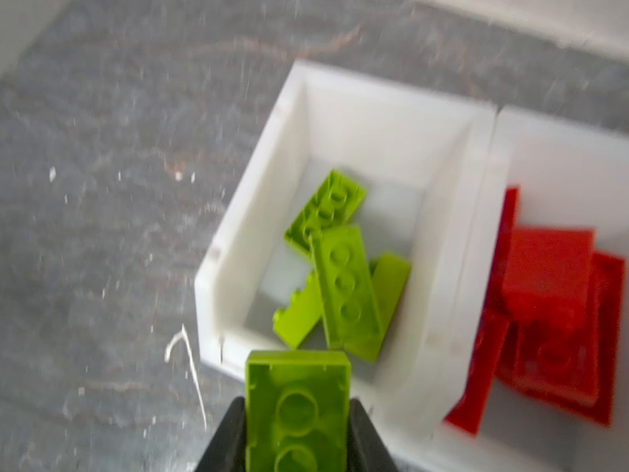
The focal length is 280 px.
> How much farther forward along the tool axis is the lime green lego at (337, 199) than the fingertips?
14.2cm
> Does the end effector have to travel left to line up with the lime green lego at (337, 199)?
no
